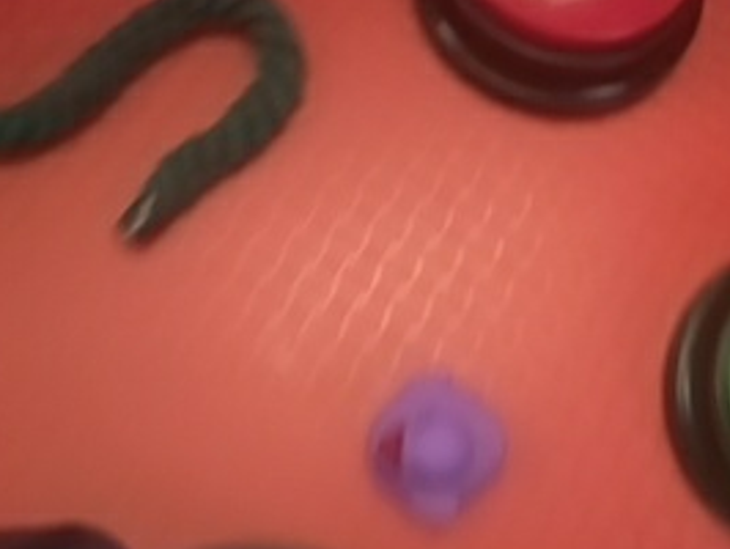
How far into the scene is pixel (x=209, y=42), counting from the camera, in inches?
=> 10.5 in, roughly.
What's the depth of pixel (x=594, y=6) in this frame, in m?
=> 0.236 m from the camera.
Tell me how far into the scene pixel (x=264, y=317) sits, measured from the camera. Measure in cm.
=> Close to 25.2 cm.
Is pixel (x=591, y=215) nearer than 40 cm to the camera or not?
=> yes
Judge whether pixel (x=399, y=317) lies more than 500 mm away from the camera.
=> no
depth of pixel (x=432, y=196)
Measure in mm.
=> Approximately 260 mm.
